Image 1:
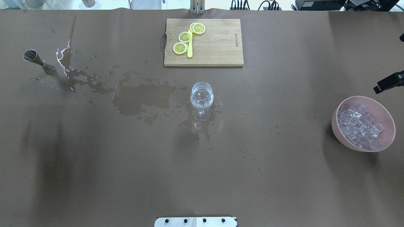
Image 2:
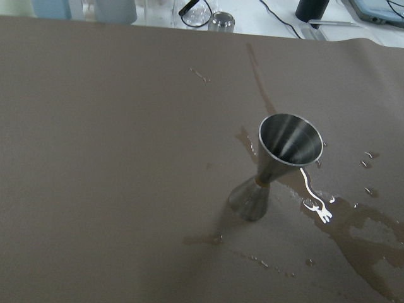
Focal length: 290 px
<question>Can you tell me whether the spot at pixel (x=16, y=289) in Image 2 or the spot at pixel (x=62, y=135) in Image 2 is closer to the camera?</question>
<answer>spot at pixel (x=16, y=289) in Image 2</answer>
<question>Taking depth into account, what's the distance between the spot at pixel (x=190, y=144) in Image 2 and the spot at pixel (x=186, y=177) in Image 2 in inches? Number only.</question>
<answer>1.7</answer>
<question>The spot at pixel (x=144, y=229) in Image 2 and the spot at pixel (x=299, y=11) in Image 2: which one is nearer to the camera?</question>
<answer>spot at pixel (x=144, y=229) in Image 2</answer>
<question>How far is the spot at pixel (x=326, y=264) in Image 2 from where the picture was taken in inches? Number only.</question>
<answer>11.6</answer>
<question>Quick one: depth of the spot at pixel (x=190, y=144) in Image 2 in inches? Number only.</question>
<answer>13.3</answer>
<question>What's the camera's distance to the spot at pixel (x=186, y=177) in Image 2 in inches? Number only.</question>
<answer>12.4</answer>
